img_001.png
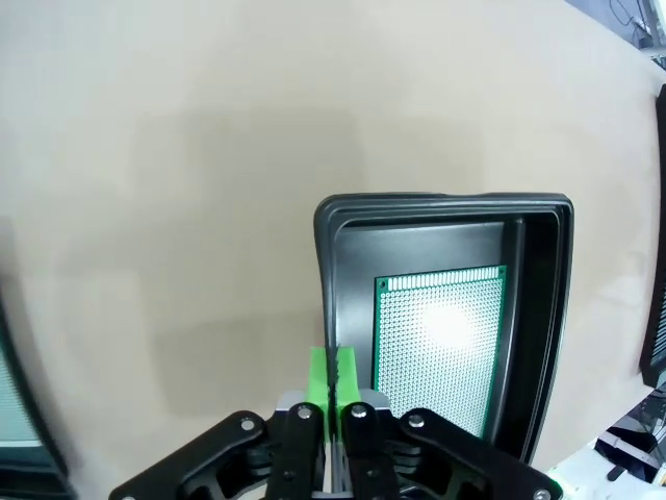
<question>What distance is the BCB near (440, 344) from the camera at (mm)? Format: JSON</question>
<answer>{"value_mm": 170}</answer>
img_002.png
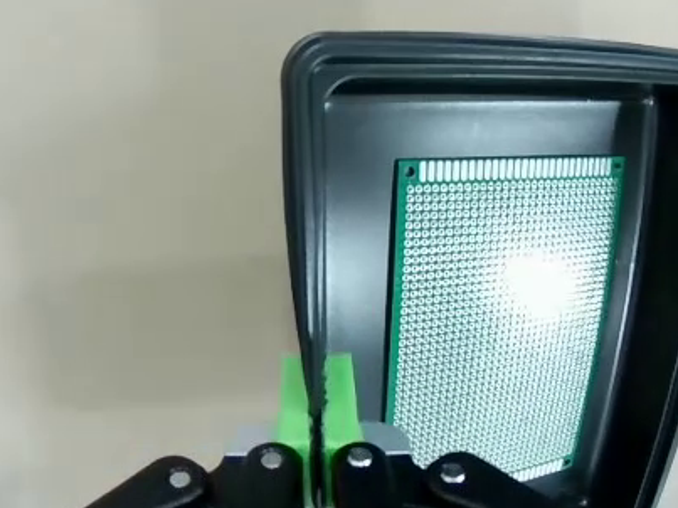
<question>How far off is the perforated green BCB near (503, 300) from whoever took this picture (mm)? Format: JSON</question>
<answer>{"value_mm": 169}</answer>
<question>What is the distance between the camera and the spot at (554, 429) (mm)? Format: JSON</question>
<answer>{"value_mm": 187}</answer>
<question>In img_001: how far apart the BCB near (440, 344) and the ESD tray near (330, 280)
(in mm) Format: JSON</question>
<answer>{"value_mm": 76}</answer>
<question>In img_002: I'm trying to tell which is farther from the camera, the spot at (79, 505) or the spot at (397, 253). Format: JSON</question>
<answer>{"value": "spot at (79, 505)"}</answer>
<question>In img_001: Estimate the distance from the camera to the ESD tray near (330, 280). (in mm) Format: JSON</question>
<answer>{"value_mm": 126}</answer>
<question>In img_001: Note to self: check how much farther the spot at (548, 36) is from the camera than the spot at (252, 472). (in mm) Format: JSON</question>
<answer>{"value_mm": 200}</answer>
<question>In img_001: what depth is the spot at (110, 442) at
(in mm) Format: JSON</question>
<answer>{"value_mm": 211}</answer>
